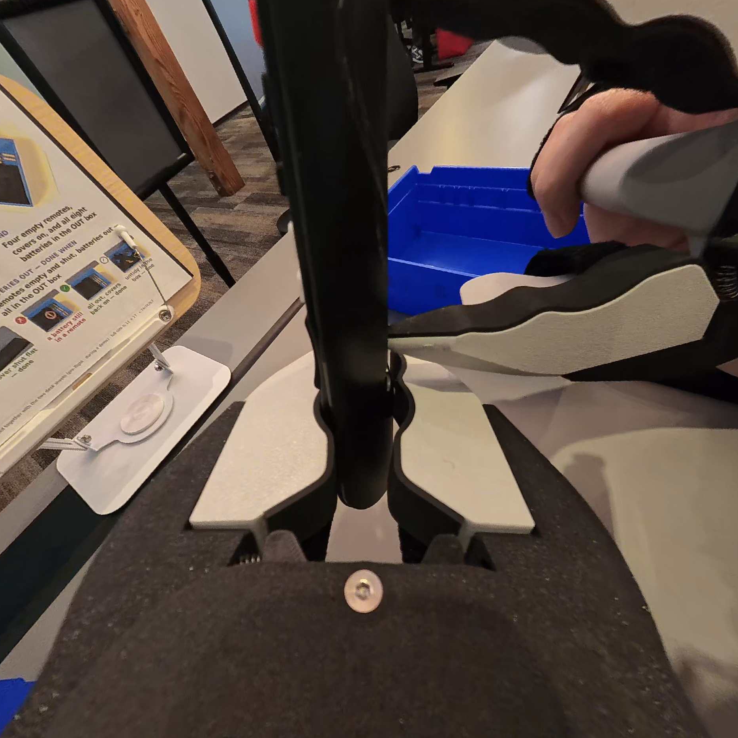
The distance from the camera to the surface at [111, 235] is 31 cm.
The surface at [42, 649] has a depth from the camera of 30 cm.
Of the surface at [639, 531] and the surface at [290, 181], the lower depth value goes to the surface at [290, 181].
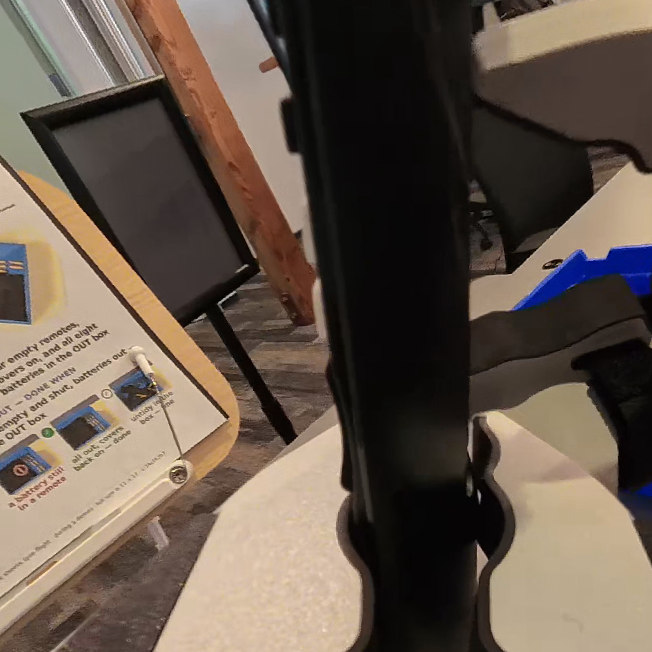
The distance from the camera to the surface at [334, 526] is 9 cm.
The surface at [506, 497] has a depth from the camera of 9 cm.
Of the surface at [232, 257] and the surface at [280, 246], the lower depth value goes to the surface at [232, 257].
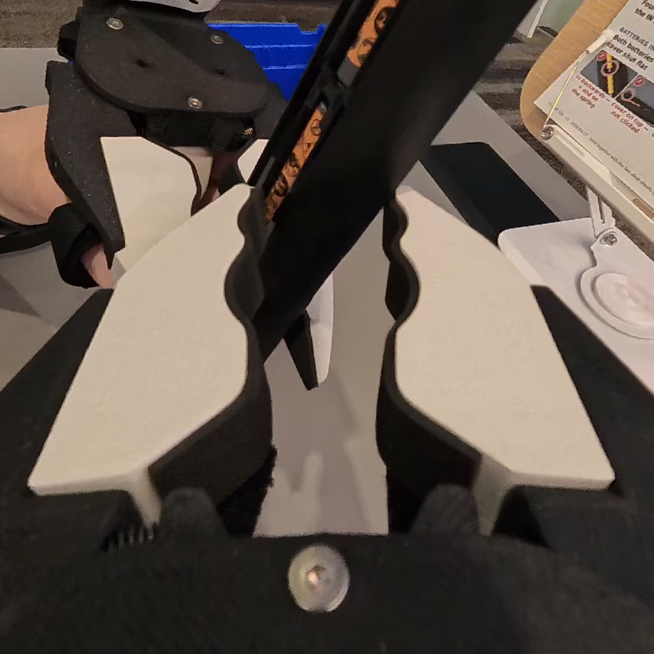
The distance from the camera to the surface at [62, 418] is 7 cm.
The surface at [518, 79] has a depth from the camera of 254 cm.
Of the surface at [612, 88] and the surface at [201, 26], the lower depth value goes to the surface at [201, 26].
